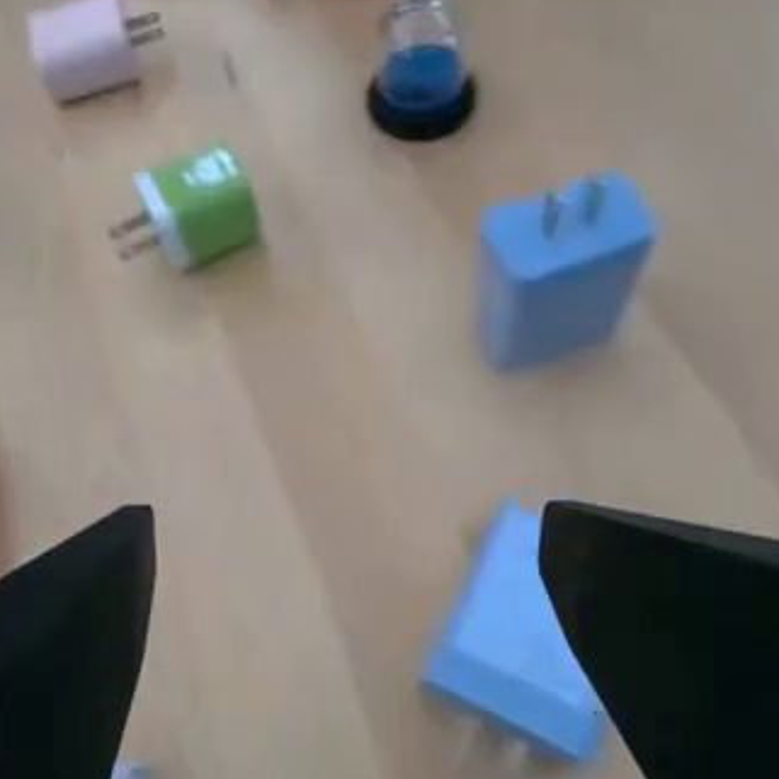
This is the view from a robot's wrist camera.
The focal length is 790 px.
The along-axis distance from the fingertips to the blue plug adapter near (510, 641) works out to seventy-five millimetres.
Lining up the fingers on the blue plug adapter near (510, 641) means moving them forty-nine millimetres right and seventy-four millimetres down.
